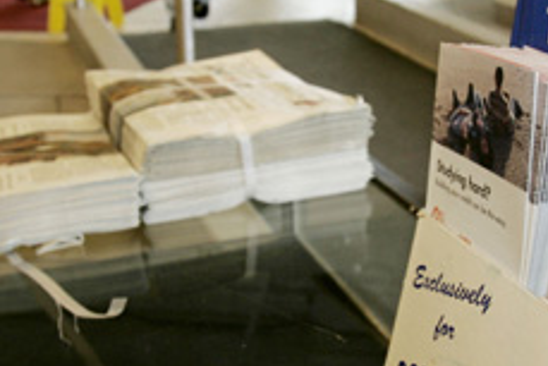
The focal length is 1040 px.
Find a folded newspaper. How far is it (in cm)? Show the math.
Location: (230, 135)
Endpoints: (92, 108), (364, 147)
Apparent size = √((364 − 92)² + (147 − 108)²) = 275 px
Real size ≈ 30.9 cm
Distance = focal length × real size / apparent size = 1040 × 30.9 / 275 = 116.9 cm
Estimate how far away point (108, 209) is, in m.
1.085
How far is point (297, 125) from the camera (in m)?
1.159
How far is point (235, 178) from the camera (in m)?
1.141
